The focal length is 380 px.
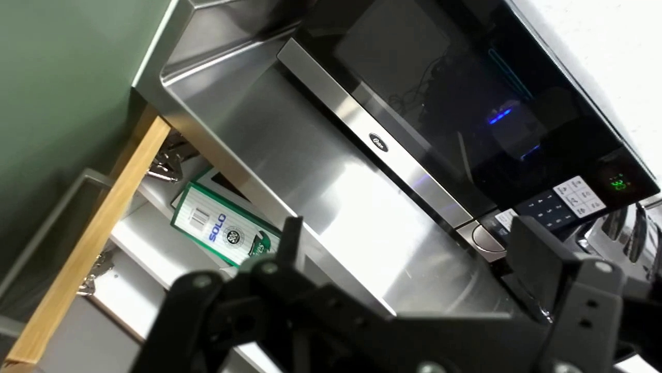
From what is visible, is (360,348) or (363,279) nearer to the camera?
(360,348)

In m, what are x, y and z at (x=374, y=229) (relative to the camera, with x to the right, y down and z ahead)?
(0.057, 0.058, 0.533)

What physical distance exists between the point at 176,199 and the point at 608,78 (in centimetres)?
61.6

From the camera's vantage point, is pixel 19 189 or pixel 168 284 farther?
pixel 168 284

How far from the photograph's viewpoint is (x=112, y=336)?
1.021 metres

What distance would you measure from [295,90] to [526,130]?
0.320 meters

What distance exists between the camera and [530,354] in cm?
8.4

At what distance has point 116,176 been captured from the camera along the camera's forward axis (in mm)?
408

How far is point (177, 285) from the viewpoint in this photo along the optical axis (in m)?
0.105

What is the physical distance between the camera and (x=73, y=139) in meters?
0.438

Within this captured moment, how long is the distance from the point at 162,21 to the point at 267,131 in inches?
6.66

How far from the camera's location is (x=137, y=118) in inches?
20.33

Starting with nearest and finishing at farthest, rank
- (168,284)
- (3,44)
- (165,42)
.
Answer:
(3,44)
(165,42)
(168,284)

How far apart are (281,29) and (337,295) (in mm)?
566

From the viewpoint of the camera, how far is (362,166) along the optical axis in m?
0.580

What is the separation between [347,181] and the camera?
21.44 inches

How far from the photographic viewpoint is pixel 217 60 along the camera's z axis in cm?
48.6

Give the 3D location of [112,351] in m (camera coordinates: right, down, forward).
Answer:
(-0.586, 0.432, 1.006)

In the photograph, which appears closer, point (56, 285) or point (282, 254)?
point (282, 254)

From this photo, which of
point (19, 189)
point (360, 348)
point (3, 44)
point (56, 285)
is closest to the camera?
point (360, 348)

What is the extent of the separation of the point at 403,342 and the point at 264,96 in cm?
47.6

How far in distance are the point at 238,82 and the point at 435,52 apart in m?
0.252

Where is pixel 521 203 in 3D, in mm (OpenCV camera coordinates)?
(275, 22, 557)
